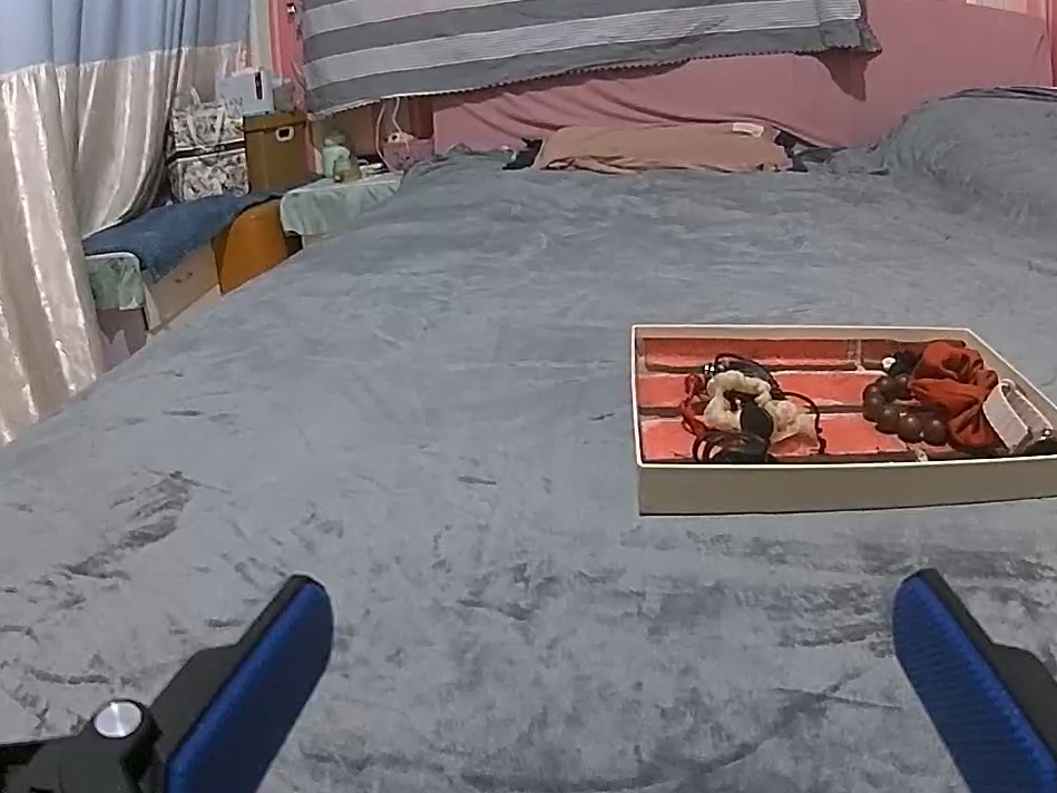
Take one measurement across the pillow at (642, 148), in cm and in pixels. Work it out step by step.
True size: about 65.9 cm
Edges: (541, 148), (781, 148)
Size in pixels = 781 - 541 = 240 px
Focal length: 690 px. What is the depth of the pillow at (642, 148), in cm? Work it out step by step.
Distance = focal length * true size / size in pixels = 690 * 65.9 / 240 = 189.5 cm
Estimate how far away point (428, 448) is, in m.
0.495
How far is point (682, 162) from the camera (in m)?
1.704
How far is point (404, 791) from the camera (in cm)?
23.7
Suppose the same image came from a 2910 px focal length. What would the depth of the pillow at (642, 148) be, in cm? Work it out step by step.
Distance = focal length * true size / size in pixels = 2910 * 65.9 / 240 = 799.0 cm
